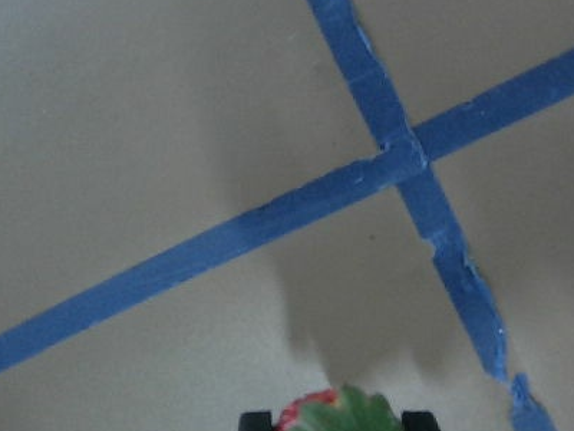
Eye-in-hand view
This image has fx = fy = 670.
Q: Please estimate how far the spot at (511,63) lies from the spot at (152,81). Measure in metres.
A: 0.090
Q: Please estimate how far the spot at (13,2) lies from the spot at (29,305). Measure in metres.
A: 0.084
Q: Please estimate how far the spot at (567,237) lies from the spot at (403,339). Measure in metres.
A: 0.048
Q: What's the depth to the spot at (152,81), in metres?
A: 0.174
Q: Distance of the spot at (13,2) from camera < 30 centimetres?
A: yes
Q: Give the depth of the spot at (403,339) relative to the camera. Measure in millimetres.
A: 175
